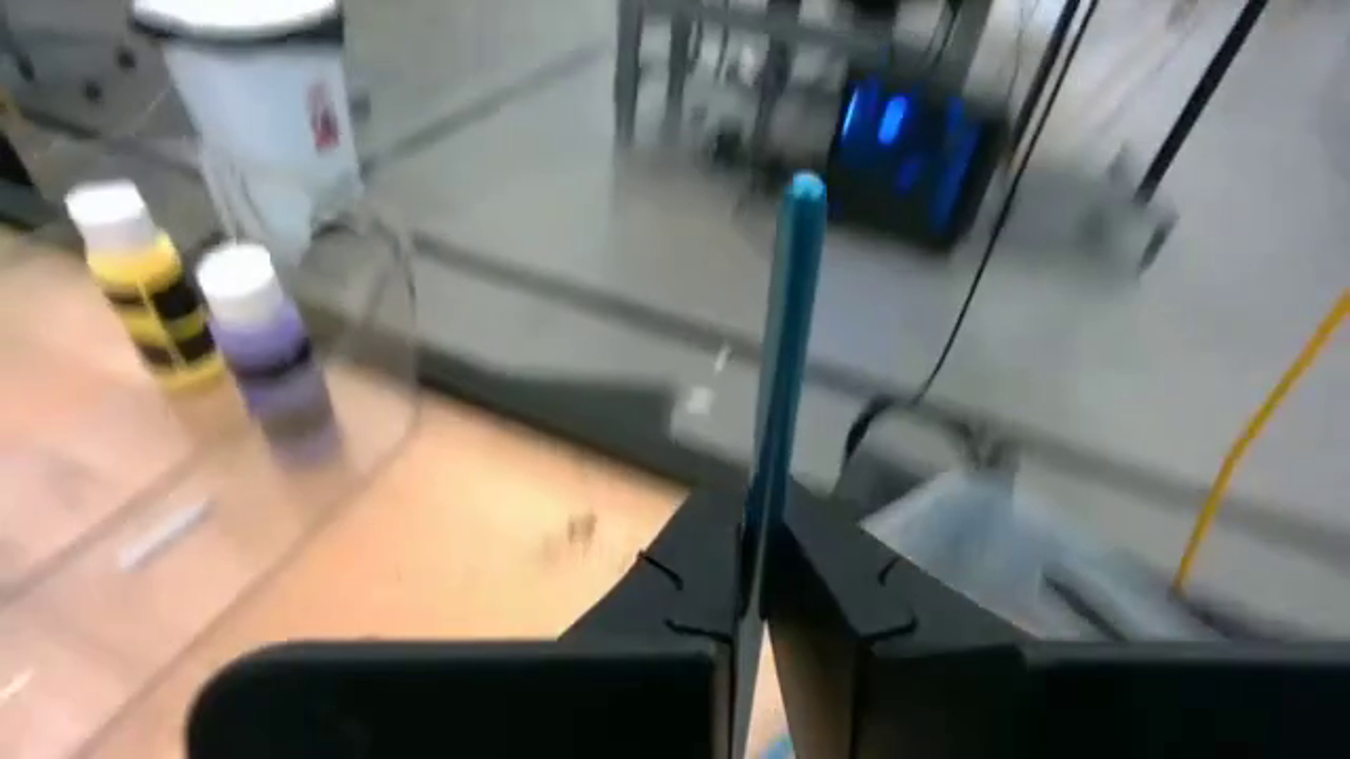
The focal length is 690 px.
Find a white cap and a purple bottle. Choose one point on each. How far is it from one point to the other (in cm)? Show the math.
White cap: at (237, 275), depth ≈ 27.0 cm
Purple bottle: at (260, 334), depth ≈ 28.1 cm
Offset in the image plane ≈ 2.3 cm
Depth offset = 28.1 - 27.0 = 1.1 cm
Distance = sqrt(offset in the image plane^2 + depth offset^2) = sqrt(2.3^2 + 1.1^2) = 2.5 cm
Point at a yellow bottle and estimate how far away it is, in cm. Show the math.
Position in the image: (133, 256)
Edge pixels: (91, 184), (202, 385)
Size in the image = sqrt((202 - 91)^2 + (385 - 184)^2) = 230 px
True size ≈ 10.6 cm
Depth = focal length * true size / size in the image = 690 * 10.6 / 230 = 31.8 cm
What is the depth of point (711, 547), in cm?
7.7
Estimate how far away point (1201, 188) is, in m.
2.719
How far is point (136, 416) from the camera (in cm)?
34.5
